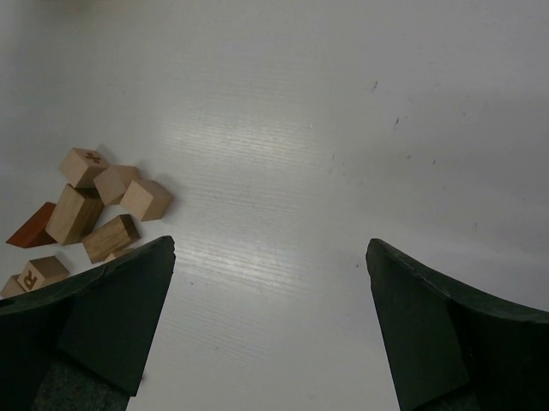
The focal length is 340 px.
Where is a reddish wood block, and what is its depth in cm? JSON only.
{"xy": [31, 235], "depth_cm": 35.6}
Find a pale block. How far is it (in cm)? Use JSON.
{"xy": [146, 200], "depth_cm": 31.4}
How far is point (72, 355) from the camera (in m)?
0.079
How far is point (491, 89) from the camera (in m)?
0.255
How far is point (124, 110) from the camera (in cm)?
35.2
